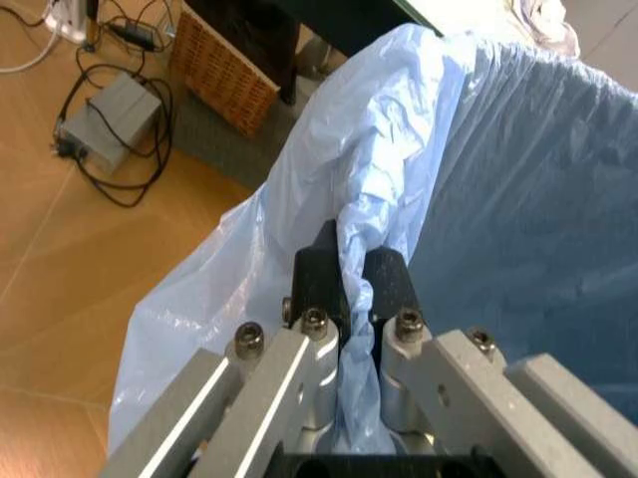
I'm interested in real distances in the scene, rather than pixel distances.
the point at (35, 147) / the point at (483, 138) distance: 98 centimetres
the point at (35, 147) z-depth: 76 centimetres
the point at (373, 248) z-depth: 11 centimetres
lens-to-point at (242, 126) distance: 99 centimetres
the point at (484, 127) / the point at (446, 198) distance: 4 centimetres
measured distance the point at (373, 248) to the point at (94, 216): 87 centimetres
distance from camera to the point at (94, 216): 77 centimetres
